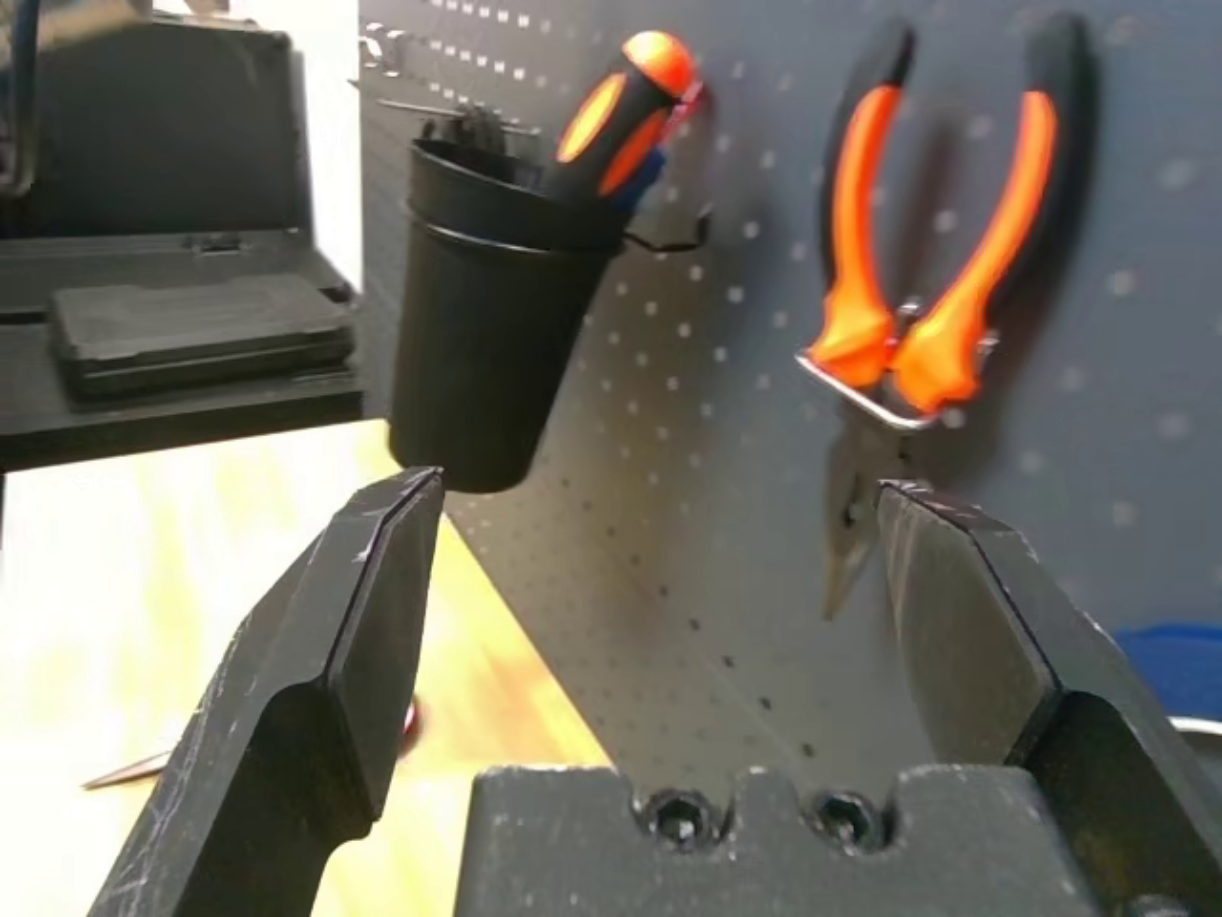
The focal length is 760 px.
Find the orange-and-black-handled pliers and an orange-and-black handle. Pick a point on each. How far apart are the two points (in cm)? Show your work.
Orange-and-black-handled pliers: pixel (930, 363), depth ≈ 19.1 cm
Orange-and-black handle: pixel (617, 125), depth ≈ 22.8 cm
Difference across the image ≈ 11.0 cm
Depth difference = 22.8 − 19.1 = 3.7 cm
Straight-line distance = √(difference across the image² + depth difference²) = √(11.0² + 3.7²) = 11.6 cm
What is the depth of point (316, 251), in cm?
143.5
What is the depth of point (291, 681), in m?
0.076
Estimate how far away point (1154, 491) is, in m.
0.174
